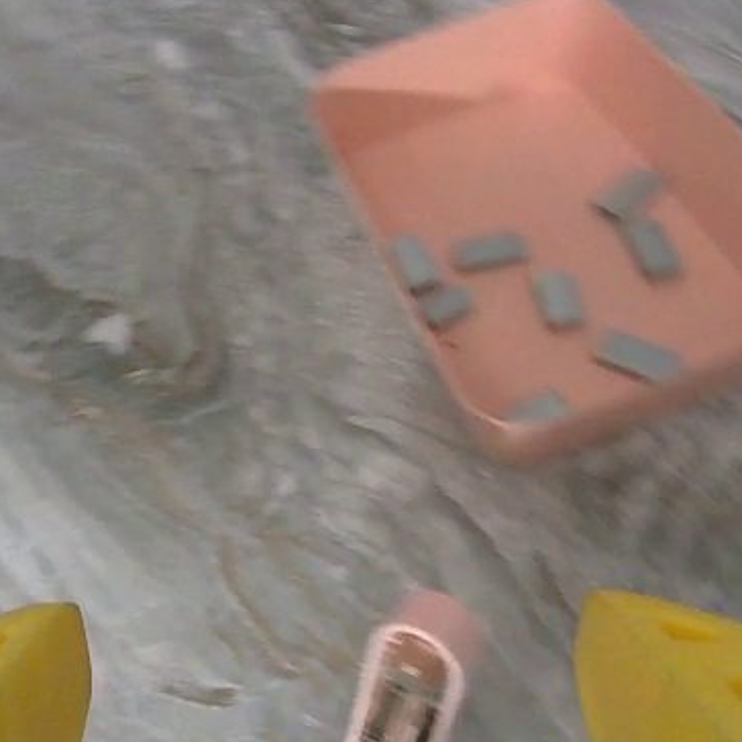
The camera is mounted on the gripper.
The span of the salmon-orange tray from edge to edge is 5.3 inches.
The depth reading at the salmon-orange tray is 14.1 inches.
